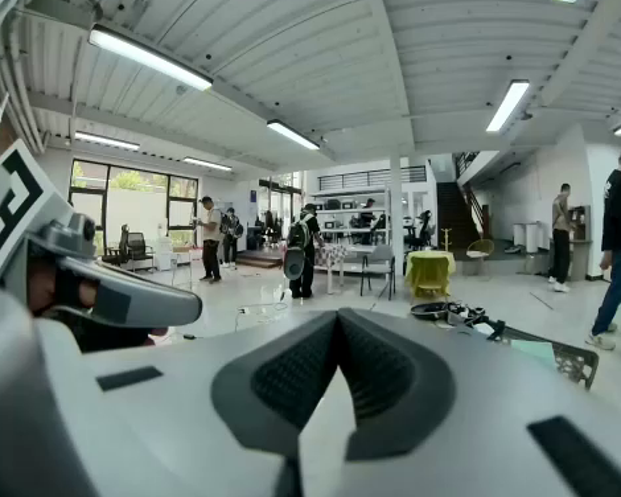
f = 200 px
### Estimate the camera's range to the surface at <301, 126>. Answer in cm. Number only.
288

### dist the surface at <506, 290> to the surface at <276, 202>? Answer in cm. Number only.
520

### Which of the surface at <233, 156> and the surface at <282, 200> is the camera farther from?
surface at <282, 200>

